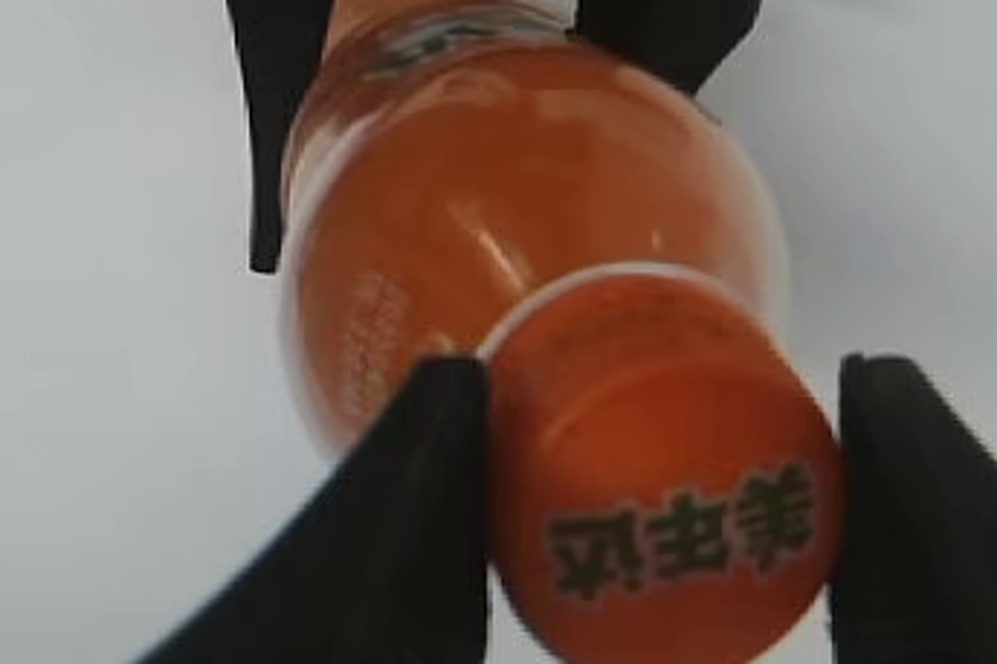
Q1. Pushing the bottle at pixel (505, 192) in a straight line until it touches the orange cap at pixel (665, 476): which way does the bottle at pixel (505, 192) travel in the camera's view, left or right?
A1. Right

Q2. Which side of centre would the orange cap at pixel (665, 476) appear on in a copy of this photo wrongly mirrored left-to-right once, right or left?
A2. Left

